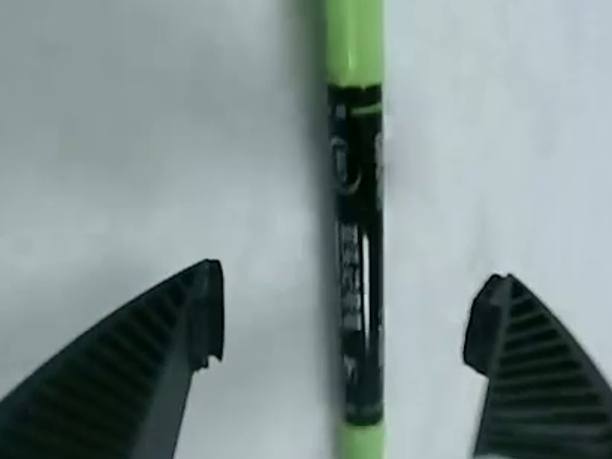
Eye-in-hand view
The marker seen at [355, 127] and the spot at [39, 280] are 9 centimeters apart.
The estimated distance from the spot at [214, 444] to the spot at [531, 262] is 10 centimeters.
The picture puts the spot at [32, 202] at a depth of 16 centimeters.
